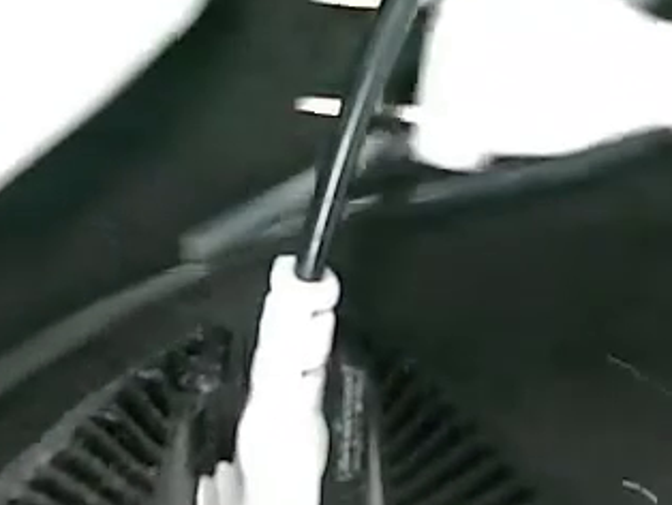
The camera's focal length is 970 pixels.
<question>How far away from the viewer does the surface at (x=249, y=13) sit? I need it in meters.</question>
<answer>It's about 0.118 m away.</answer>
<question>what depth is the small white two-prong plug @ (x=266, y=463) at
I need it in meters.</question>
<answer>I'd say 0.116 m.</answer>
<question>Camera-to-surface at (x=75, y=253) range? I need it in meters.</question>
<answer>I'd estimate 0.135 m.</answer>
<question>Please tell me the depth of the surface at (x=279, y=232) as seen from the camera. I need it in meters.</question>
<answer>That's 0.130 m.</answer>
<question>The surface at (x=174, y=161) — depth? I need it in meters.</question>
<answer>Looks like 0.128 m.</answer>
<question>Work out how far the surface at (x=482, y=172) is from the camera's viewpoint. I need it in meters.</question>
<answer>Depth: 0.126 m.</answer>
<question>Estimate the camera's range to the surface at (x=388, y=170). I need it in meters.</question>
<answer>The surface at (x=388, y=170) sits about 0.127 m away.</answer>
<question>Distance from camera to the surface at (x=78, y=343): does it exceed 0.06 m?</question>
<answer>yes</answer>
